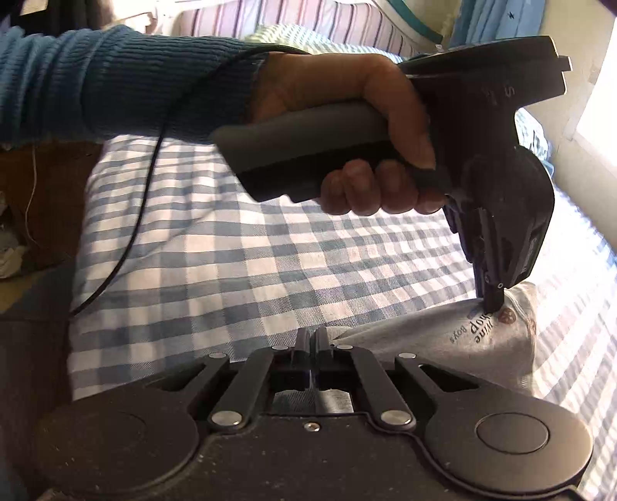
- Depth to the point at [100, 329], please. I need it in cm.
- 17 cm
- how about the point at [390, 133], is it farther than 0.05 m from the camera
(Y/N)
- Y
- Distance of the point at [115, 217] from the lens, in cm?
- 25 cm
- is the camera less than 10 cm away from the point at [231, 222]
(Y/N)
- N
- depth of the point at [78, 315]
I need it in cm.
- 17 cm
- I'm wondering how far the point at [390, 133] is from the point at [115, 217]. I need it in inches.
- 11 in
